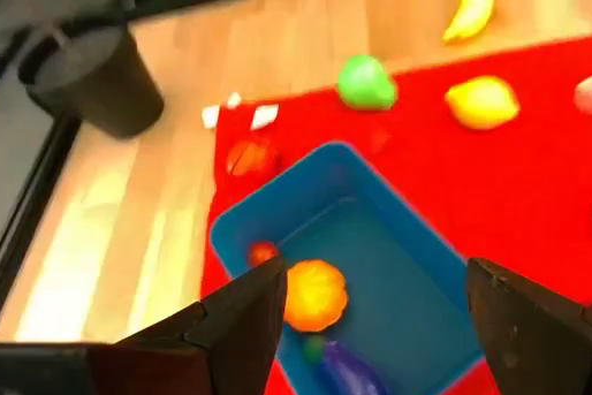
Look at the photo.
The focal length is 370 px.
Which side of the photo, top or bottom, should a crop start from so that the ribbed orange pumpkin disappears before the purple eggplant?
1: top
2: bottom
1: top
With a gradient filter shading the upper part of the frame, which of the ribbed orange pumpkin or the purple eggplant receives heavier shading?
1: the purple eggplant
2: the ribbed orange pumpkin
2: the ribbed orange pumpkin
